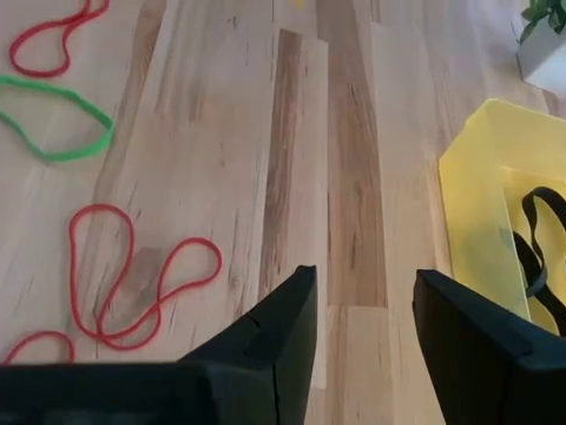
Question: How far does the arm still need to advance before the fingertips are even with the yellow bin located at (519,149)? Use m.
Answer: around 0.234 m

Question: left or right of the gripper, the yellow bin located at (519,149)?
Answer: right

